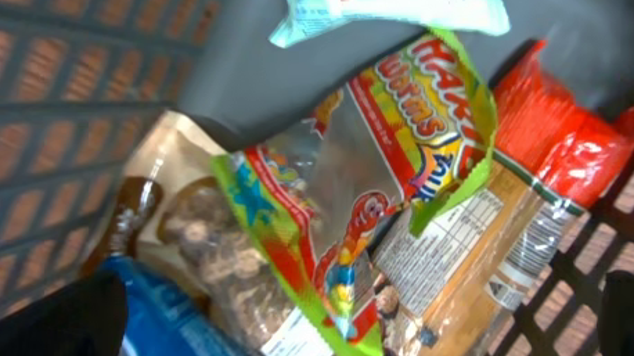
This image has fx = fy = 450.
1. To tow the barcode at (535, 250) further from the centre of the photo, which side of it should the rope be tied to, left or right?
Right.
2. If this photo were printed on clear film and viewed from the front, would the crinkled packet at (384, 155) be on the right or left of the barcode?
Left.
